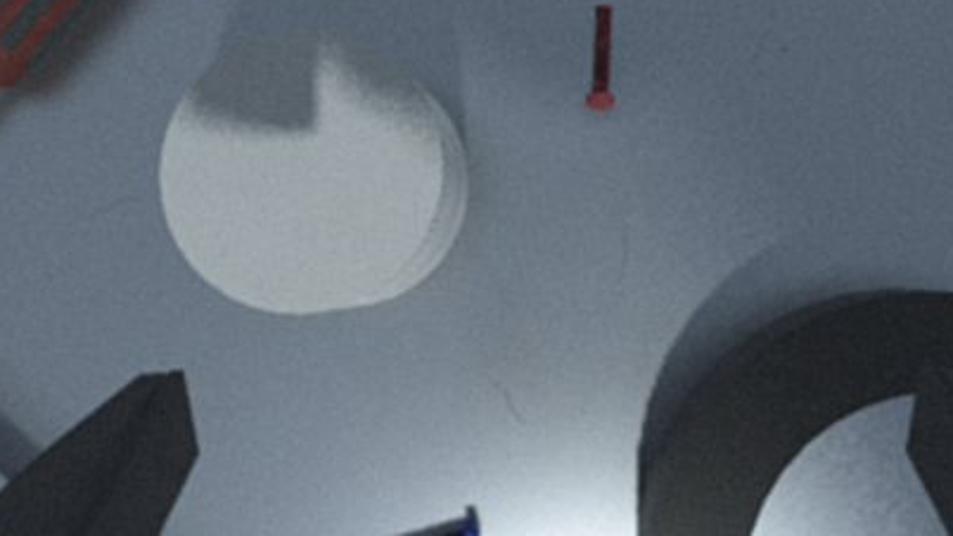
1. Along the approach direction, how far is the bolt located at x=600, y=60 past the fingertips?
11.0 cm
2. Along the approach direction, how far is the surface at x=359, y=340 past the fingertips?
8.6 cm
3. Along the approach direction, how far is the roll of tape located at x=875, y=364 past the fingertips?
5.9 cm
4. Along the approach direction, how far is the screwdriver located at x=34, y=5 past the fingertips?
11.3 cm
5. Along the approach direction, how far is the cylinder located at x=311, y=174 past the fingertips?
7.3 cm
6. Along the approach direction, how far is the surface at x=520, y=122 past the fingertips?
10.9 cm
